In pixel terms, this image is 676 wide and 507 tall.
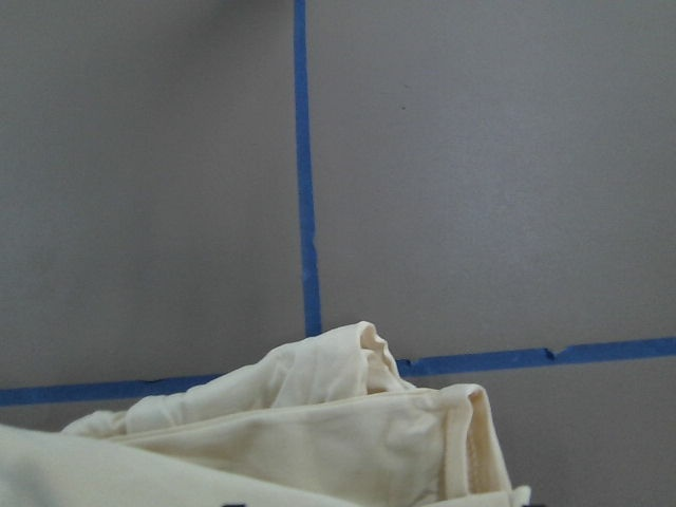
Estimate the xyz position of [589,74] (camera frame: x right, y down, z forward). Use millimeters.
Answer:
(180, -128, 351)

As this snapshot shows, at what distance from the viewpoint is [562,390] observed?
256 mm

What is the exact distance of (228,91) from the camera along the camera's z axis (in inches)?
14.98

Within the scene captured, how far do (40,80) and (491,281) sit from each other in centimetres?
39.6

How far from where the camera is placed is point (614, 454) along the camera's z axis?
24.1 cm

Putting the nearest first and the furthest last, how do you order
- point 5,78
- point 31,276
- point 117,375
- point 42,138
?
point 117,375
point 31,276
point 42,138
point 5,78

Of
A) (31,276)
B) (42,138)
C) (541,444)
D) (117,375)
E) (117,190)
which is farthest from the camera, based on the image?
(42,138)

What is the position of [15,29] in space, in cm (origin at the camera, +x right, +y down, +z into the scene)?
(-29.7, -20.4, 44.5)

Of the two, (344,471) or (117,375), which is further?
(117,375)

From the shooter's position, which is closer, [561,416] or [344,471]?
[344,471]

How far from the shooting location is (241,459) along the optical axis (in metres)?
0.224

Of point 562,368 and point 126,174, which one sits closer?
point 562,368

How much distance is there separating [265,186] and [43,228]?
0.158 m

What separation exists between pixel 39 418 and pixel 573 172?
1.167 feet

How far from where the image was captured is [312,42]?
15.56 inches

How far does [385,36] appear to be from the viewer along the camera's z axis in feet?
1.279

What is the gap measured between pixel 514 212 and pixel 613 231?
0.058 m

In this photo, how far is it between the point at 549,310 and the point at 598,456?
0.255ft

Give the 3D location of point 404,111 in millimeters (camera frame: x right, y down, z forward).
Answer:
(47, -102, 353)

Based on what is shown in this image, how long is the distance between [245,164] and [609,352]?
0.256 metres

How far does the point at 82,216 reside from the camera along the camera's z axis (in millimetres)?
341

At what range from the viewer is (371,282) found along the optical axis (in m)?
0.295

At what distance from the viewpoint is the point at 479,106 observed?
1.142ft
